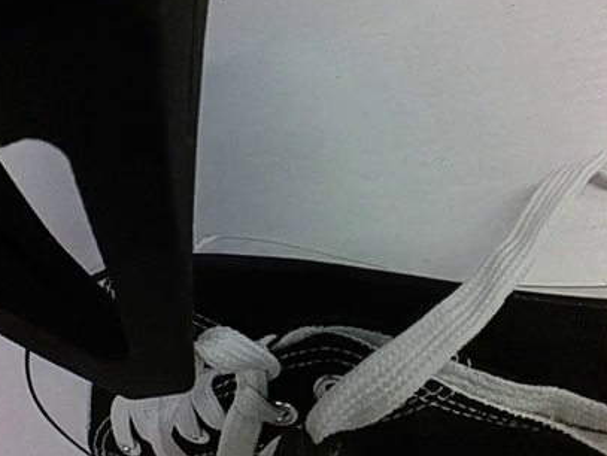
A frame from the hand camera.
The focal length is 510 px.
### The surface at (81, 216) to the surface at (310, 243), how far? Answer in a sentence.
I get 0.127 m.

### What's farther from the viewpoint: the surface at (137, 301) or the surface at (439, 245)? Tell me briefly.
The surface at (439, 245).

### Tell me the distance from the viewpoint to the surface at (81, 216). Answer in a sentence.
It's roughly 0.231 m from the lens.

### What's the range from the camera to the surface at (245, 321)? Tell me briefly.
Maybe 0.143 m.

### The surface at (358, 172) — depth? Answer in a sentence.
Its depth is about 0.163 m.

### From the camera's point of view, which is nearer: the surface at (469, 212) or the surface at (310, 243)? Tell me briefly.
The surface at (469, 212), I think.

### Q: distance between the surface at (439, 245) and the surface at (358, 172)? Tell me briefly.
Roughly 0.036 m.

